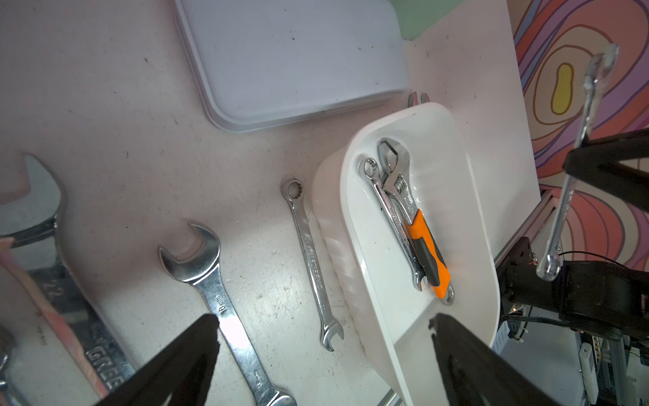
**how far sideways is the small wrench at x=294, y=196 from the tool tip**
Left 26 mm.

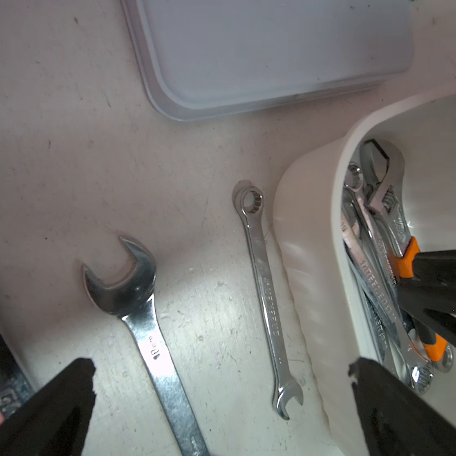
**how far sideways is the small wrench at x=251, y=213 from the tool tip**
Right 18 mm.

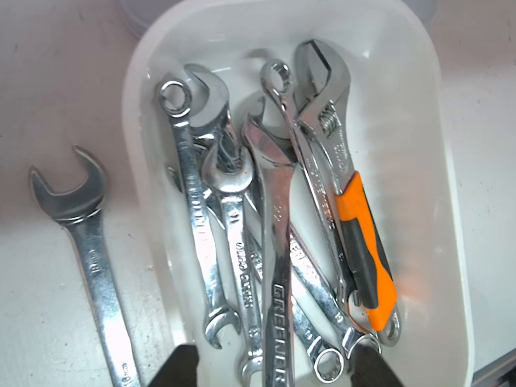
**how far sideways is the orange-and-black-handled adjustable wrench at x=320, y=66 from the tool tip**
Right 31 mm.

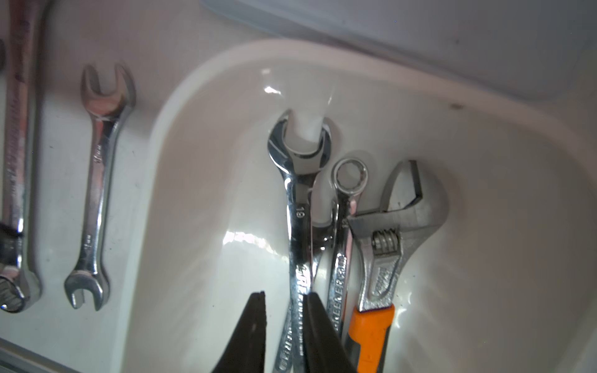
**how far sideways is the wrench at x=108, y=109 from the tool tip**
Left 131 mm.

